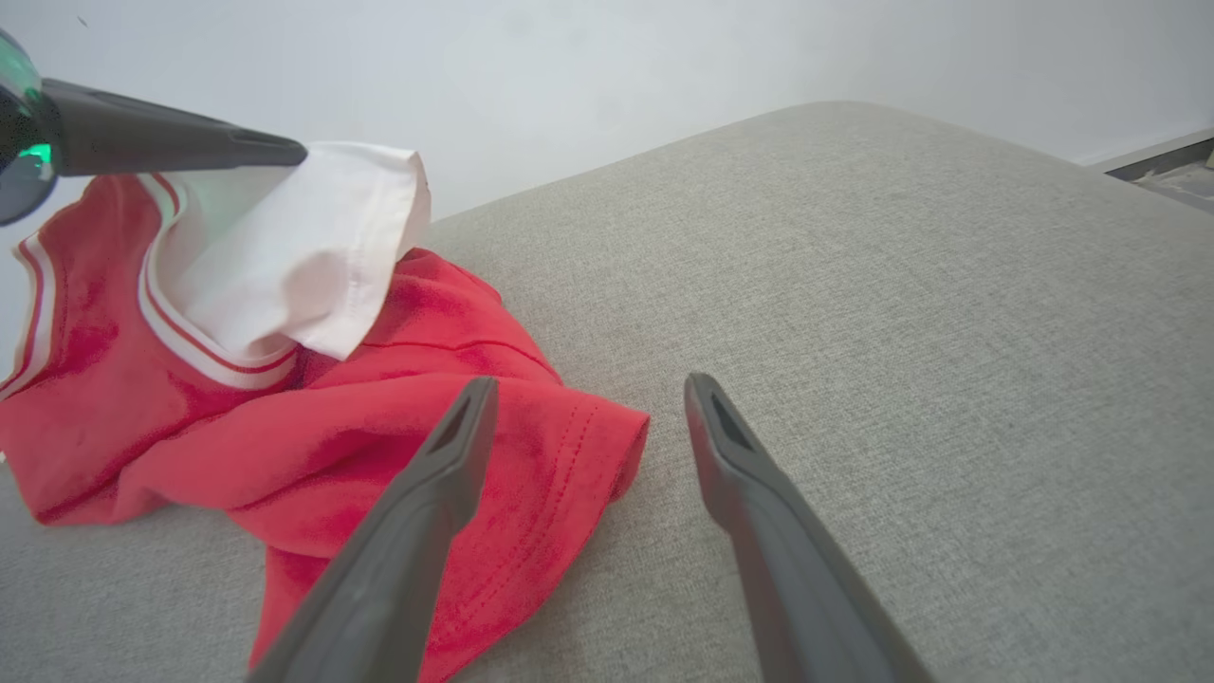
Q: So how far is the red garment near column 133, row 434 from the white cloth near column 285, row 240? Use inches. Tell me briefly.
A: Around 4.3 inches, point to point.
Q: Give your best guess for how wide the white cloth is. Use inches. Tell me briefly.
A: Around 4.3 inches across.
Q: What depth does the camera see the white cloth at? Use inches. Answer in a sentence.
A: Its depth is about 8.1 inches.
Q: Depth of the red garment from the viewer? Use inches. Tell me briefly.
A: 7.7 inches, roughly.
